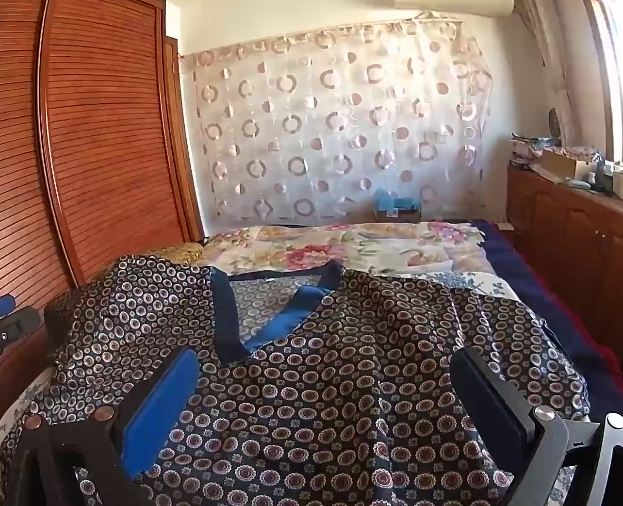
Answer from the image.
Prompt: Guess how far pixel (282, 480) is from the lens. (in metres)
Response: 0.181 m, roughly.

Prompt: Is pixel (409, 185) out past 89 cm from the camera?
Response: yep

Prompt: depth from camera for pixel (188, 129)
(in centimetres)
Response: Pixel (188, 129) sits about 218.5 cm away.

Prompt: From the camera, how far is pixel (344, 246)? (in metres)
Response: 1.262 m.

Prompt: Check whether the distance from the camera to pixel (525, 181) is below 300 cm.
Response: yep

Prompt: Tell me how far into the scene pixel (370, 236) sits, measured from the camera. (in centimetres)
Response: 132.6 cm from the camera.

